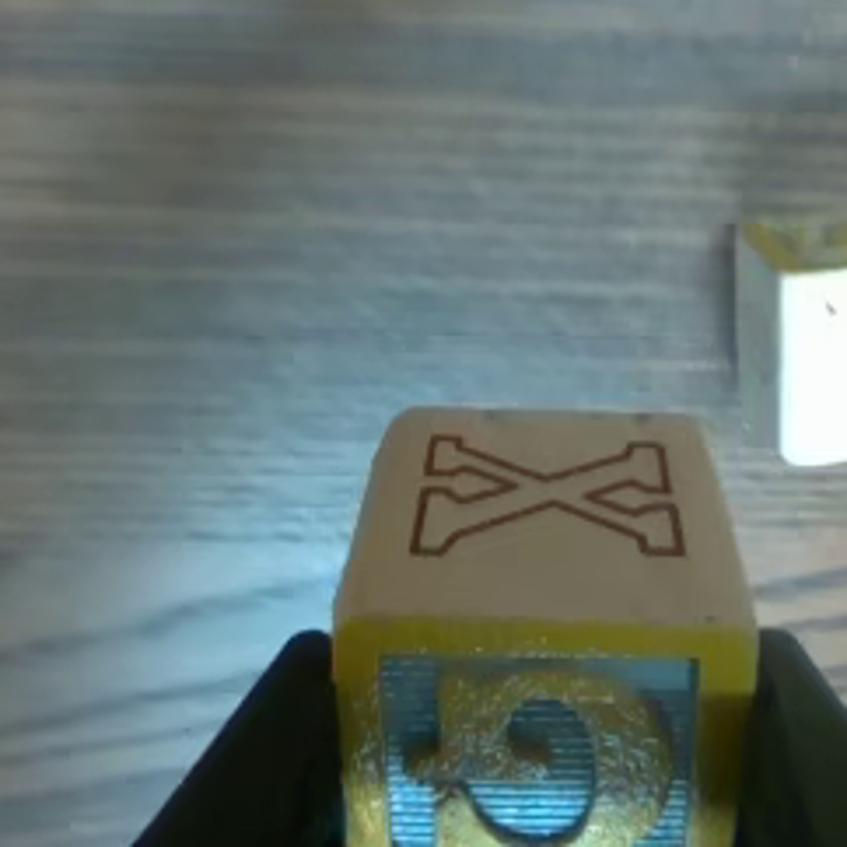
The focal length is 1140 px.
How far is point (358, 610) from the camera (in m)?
0.081
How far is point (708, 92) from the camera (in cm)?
18.2
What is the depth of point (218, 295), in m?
0.186
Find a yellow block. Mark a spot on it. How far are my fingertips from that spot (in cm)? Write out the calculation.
Where the fingertips would meet: at (512, 698), depth ≈ 9.5 cm
Yellow block: at (544, 638), depth ≈ 8.1 cm
Forward = object depth − fingertip depth = 8.1 − 9.5 = -1.4 cm
Right of the fingertips ≈ 0.2 cm
Down from the fingertips ≈ -0.9 cm
Straight-line distance = √(forward² + right² + down²) = √((-1.4)² + 0.2² + (-0.9)²) = 1.7 cm
